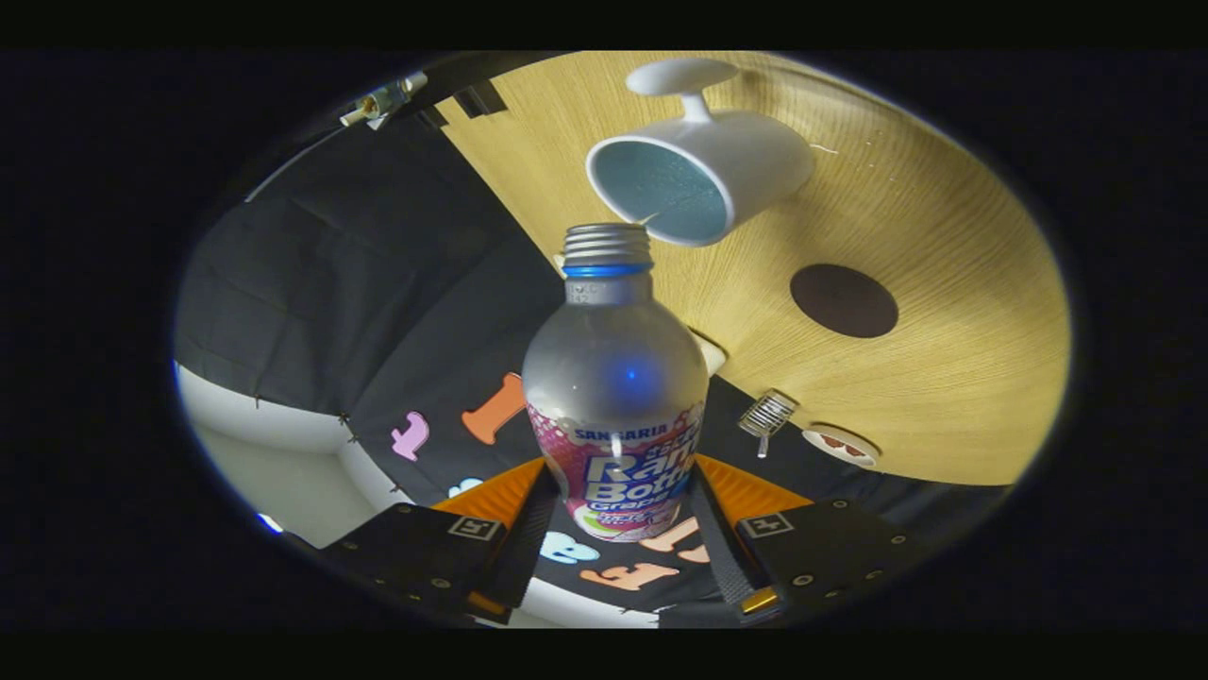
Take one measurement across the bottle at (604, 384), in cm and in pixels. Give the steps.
Real size ≈ 6.1 cm
Opposite edges: (528, 410), (702, 352)
Apparent size = √((702 − 528)² + (410 − 352)²) = 183 px
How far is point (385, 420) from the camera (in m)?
0.70
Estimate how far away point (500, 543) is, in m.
0.07
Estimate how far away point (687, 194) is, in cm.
11.1
